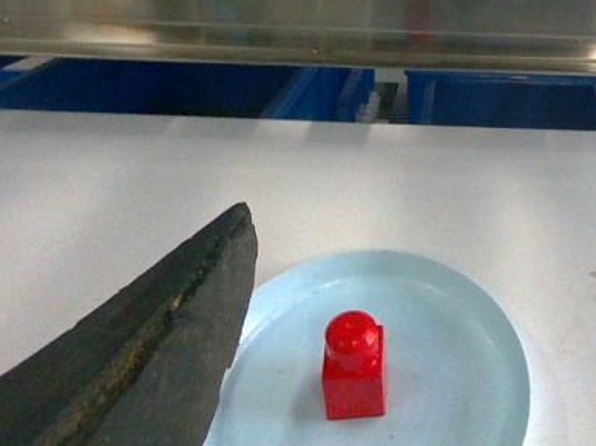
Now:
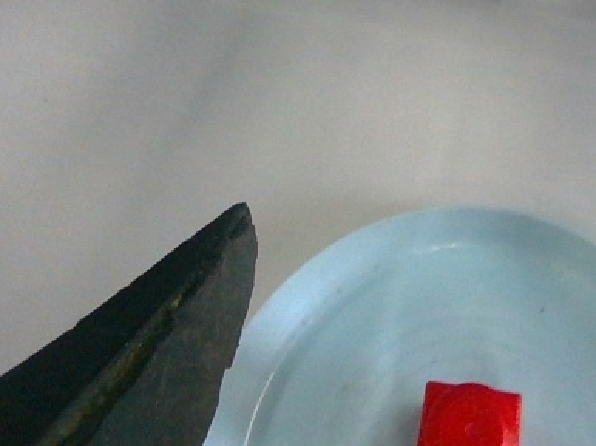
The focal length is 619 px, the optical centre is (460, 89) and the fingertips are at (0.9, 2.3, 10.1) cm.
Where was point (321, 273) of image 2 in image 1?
[255, 308]
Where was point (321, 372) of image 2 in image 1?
[263, 364]
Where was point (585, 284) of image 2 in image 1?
[430, 288]
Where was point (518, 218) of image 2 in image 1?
[382, 254]
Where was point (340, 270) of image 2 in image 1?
[268, 304]
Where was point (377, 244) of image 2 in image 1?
[291, 285]
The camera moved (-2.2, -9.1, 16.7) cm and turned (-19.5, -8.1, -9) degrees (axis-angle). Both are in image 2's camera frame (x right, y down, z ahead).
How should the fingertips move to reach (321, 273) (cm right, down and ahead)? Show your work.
Same point in image 1: (255, 308)
Lens distortion: small
Corrected for the turn = (255, 308) rotated by (19.5, 8.1, 9) degrees = (343, 61)
Disparity in y = 61 - 273 = -212 px
Pixels from centre = 61 - 89 = -28 px
Depth = (focal length · move down - pixels from centre · move ahead) / disparity = (619 · (-9.1) - (-28) · 16.7) / (-212) = (-5632.9 - (-467.6)) / (-212) = -5165.3 / (-212) = 24.4 cm
Right of the camera = (x - centre x) · depth / focal length = (321 - 460) · 24.4 / 619 = -5.5 cm
Down from the camera = (y - centre y) · depth / focal length = (273 - 89) · 24.4 / 619 = 7.3 cm
Offset = (right, down, depth) - fingertips = (-5.5, 7.3, 24.4) - (0.9, 2.3, 10.1) = (-6.4, 5.0, 14.3) cm
Between the fingers? no
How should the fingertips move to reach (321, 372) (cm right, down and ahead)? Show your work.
Same point in image 1: (263, 364)
Lens distortion: small
Corrected for the turn = (263, 364) rotated by (19.5, 8.1, 9) degrees = (347, 109)
Disparity in y = 109 - 372 = -263 px
Pixels from centre = 109 - 89 = 20 px
Depth = (focal length · move down - pixels from centre · move ahead) / disparity = (619 · (-9.1) - 20 · 16.7) / (-263) = (-5632.9 - 334) / (-263) = -5966.9 / (-263) = 22.7 cm
Right of the camera = (x - centre x) · depth / focal length = (321 - 460) · 22.7 / 619 = -5.1 cm
Down from the camera = (y - centre y) · depth / focal length = (372 - 89) · 22.7 / 619 = 10.4 cm
Offset = (right, down, depth) - fingertips = (-5.1, 10.4, 22.7) - (0.9, 2.3, 10.1) = (-6.0, 8.1, 12.6) cm
Between the fingers? no
